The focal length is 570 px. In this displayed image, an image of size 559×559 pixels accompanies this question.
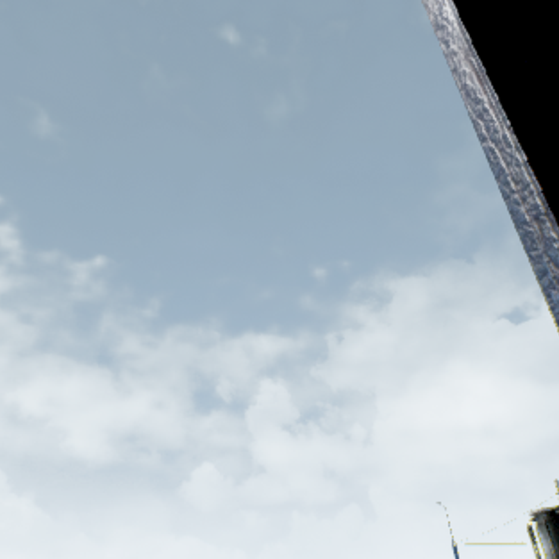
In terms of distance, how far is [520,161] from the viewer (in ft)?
7.42

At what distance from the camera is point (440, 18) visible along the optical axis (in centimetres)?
297

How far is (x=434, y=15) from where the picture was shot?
9.95 feet

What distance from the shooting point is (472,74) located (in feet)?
8.65

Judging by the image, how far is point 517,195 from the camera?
229 centimetres

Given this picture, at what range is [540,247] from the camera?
7.04 feet

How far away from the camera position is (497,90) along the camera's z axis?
245cm
